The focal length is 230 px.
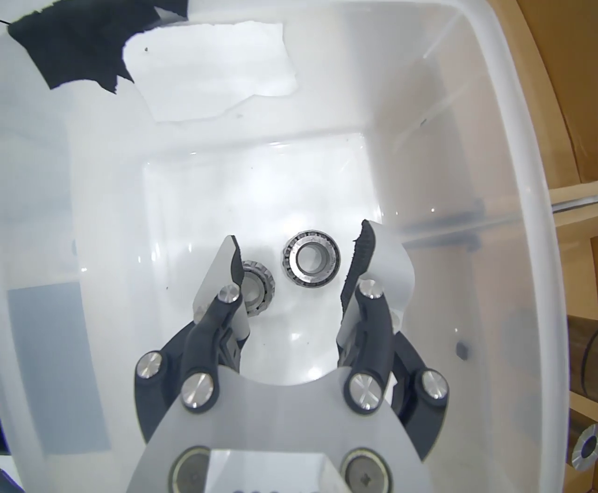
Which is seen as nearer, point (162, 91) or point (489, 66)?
point (489, 66)

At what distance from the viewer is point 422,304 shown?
0.465ft

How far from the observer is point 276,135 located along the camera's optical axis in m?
0.16

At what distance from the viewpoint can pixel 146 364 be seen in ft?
0.22

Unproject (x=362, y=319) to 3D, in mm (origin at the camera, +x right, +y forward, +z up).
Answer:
(24, 76, -27)

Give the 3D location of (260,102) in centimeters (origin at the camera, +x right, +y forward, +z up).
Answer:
(-1.8, 12.4, 7.7)

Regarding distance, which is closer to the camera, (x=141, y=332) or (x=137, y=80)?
(x=137, y=80)

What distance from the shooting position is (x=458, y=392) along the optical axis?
0.12 metres

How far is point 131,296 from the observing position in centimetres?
15.3

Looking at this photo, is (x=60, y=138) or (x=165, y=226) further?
(x=165, y=226)

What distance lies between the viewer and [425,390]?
0.204ft

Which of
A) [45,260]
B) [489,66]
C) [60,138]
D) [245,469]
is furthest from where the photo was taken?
[45,260]

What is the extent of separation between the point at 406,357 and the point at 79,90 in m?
0.17

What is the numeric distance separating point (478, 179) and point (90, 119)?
0.18 metres

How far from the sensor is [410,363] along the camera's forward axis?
0.234 feet

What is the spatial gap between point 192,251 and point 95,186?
8.0 centimetres

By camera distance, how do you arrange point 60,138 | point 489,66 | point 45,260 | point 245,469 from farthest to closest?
point 45,260 > point 60,138 > point 489,66 > point 245,469

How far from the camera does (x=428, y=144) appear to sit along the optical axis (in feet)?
0.37

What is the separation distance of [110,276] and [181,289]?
5.1 cm

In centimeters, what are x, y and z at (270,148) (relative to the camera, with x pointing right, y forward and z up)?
(-1.7, 16.5, 6.8)

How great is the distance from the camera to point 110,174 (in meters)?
0.15

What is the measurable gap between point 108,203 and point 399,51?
199 mm
